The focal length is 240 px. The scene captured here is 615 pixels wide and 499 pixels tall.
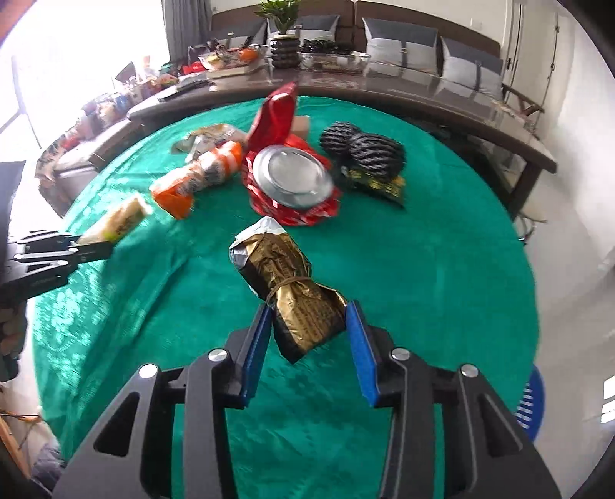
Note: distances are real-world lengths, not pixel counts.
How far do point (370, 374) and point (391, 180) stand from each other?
0.647 feet

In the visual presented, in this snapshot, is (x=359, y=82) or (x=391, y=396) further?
(x=359, y=82)

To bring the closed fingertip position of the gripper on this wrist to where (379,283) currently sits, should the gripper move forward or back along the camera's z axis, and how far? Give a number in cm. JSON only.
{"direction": "forward", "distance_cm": 4.2}

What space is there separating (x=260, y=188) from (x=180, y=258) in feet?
0.297

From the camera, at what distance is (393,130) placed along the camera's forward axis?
340 millimetres

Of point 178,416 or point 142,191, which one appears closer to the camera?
point 178,416

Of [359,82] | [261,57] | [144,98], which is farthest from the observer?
[144,98]

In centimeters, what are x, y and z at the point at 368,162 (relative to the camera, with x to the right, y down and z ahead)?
(6.1, -9.1, 21.6)

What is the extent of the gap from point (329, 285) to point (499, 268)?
0.574 feet

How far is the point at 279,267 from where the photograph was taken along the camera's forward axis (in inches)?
5.08

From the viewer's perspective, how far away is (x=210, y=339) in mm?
144

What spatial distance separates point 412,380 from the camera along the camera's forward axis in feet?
0.197

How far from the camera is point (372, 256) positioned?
0.186 metres

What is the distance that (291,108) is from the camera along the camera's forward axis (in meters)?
0.177

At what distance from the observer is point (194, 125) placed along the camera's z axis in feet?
1.236

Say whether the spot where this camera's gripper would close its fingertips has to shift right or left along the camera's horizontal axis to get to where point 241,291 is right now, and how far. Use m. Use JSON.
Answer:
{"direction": "left", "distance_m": 0.048}

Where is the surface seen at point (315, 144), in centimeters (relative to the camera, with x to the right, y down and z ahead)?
(1.2, -15.1, 29.9)

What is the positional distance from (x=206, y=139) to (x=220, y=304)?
0.224 metres

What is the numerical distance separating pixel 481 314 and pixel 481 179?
232mm

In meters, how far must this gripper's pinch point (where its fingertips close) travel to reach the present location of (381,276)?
0.075

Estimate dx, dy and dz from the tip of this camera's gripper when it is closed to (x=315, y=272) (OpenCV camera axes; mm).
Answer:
(5, -23, 48)

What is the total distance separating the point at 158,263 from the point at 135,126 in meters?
0.906

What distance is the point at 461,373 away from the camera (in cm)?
6.1

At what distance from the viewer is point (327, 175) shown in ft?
0.617

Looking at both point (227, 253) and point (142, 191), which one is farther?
point (142, 191)

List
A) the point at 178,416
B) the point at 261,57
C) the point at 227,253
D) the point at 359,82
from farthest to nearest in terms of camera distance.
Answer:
the point at 261,57, the point at 359,82, the point at 227,253, the point at 178,416

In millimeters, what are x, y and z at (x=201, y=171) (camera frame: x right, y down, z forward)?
(-108, -87, 217)
